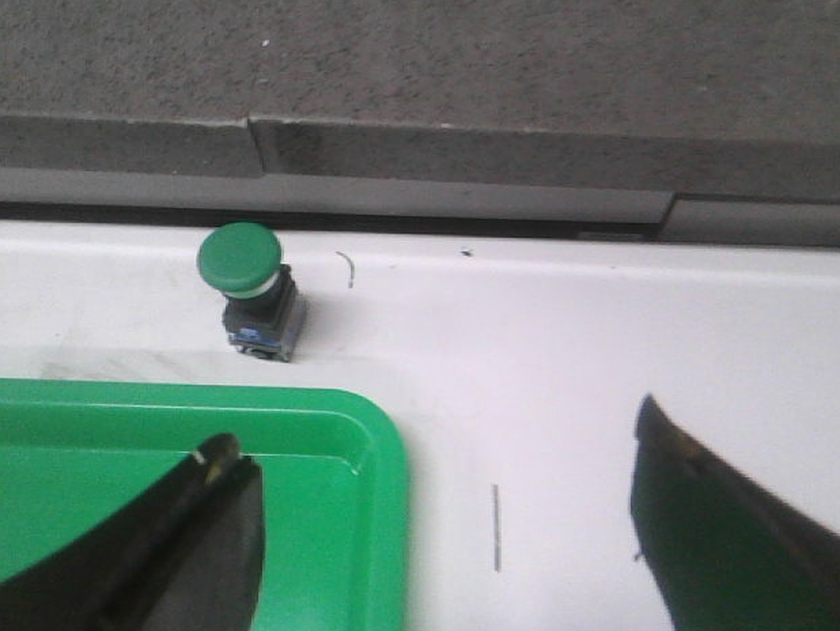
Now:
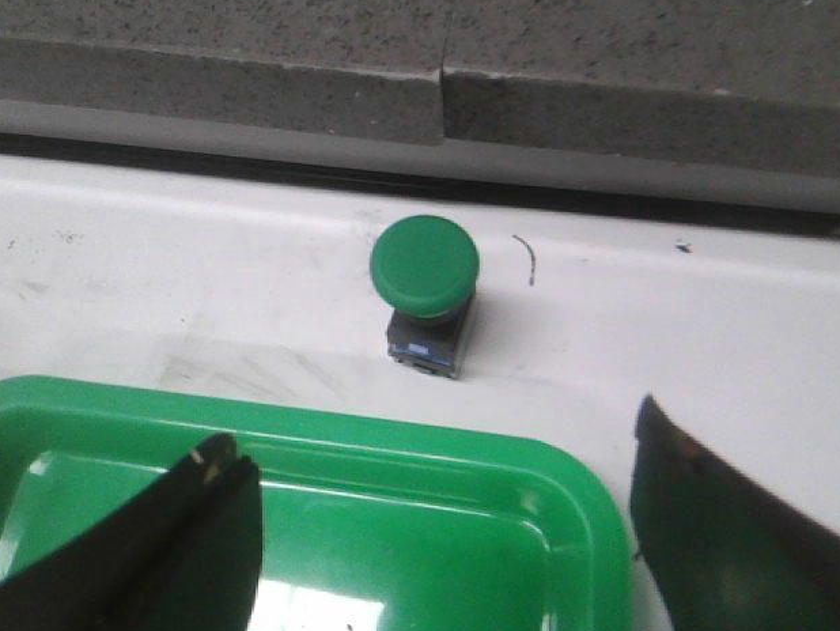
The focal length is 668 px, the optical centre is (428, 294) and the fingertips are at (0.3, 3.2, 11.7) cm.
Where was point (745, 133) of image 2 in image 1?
[473, 155]
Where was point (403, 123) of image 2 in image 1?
[227, 161]
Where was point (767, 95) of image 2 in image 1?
[478, 126]
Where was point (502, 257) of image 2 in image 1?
[327, 268]
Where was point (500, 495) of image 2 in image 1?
[316, 438]
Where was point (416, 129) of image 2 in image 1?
[239, 166]
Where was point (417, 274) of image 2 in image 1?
[233, 261]
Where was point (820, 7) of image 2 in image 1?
[516, 66]
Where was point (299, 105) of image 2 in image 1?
[144, 152]
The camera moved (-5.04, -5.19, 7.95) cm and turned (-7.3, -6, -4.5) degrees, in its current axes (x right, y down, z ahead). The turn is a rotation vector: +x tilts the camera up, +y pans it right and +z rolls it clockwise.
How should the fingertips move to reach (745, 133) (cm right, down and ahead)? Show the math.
Same point in image 1: (473, 155)
Lens distortion: small
Without the rotation = (473, 155) rotated by (7.3, 6, 4.5) degrees = (562, 68)
Shift in x = 562 - 745 = -183 px
Pixels from centre = 562 - 428 = 134 px
Depth = (focal length * move right - pixels from centre * move ahead) / shift = (668 * (-5.04) - 134 * 7.95) / (-183) = (-3366.72 - 1065.3) / (-183) = -4432.02 / (-183) = 24.2 cm
Right of the camera = (x - centre x) * depth / focal length = (745 - 428) * 24.2 / 668 = 11.5 cm
Down from the camera = (y - centre y) * depth / focal length = (133 - 294) * 24.2 / 668 = -5.8 cm
From the fingertips = (right, down, depth) - fingertips = (11.5, -5.8, 24.2) - (0.3, 3.2, 11.7) = (11.2, -9.0, 12.5) cm
Is that point where the fingertips would close? no
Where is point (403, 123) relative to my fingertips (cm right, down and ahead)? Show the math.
Same point in image 1: (227, 161)
Lens distortion: small
Without the rotation = (227, 161) rotated by (7.3, 6, 4.5) degrees = (310, 61)
Shift in x = 310 - 403 = -93 px
Pixels from centre = 310 - 428 = -118 px
Depth = (focal length * move right - pixels from centre * move ahead) / shift = (668 * (-5.04) - (-118) * 7.95) / (-93) = (-3366.72 - (-938.1)) / (-93) = -2428.62 / (-93) = 26.1 cm
Right of the camera = (x - centre x) * depth / focal length = (403 - 428) * 26.1 / 668 = -1.0 cm
Down from the camera = (y - centre y) * depth / focal length = (123 - 294) * 26.1 / 668 = -6.7 cm
From the fingertips = (right, down, depth) - fingertips = (-1.0, -6.7, 26.1) - (0.3, 3.2, 11.7) = (-1.3, -9.9, 14.4) cm
Is that point where the fingertips would close? no
